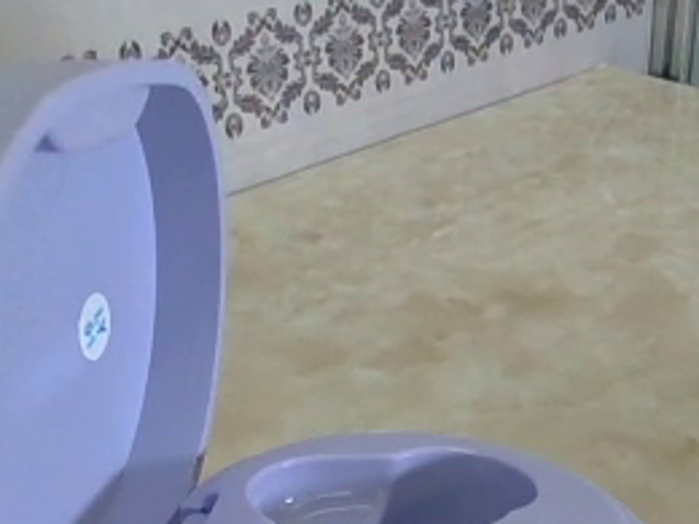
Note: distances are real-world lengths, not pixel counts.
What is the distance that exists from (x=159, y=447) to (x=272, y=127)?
577 mm

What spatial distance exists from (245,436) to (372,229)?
0.200 m

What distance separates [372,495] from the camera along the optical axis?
0.316 feet

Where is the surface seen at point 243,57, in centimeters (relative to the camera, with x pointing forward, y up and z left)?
(63.6, 12.0, 6.2)

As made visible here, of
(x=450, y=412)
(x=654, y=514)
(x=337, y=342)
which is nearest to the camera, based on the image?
(x=654, y=514)

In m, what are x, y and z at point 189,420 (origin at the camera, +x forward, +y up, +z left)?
(0.099, -0.015, 0.015)

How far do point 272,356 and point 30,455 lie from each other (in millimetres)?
406

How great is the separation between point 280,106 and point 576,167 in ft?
0.621

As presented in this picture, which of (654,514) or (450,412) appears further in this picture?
(450,412)

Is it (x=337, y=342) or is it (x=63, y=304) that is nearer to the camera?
(x=63, y=304)

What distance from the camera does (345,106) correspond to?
697mm

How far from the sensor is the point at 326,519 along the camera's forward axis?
0.311 feet

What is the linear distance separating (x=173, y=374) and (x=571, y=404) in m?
0.355

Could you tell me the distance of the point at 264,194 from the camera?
0.652 m

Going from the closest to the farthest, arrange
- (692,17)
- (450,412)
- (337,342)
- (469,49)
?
(450,412) < (337,342) < (469,49) < (692,17)

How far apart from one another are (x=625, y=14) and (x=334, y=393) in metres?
0.531

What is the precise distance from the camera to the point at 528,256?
0.560 m

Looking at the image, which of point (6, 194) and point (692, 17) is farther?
point (692, 17)

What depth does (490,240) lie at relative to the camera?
0.579 meters

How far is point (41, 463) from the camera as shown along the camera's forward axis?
81 mm

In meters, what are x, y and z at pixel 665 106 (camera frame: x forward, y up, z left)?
(0.766, 0.113, -0.230)

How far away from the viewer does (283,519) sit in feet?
0.304

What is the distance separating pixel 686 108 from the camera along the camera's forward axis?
0.758 metres
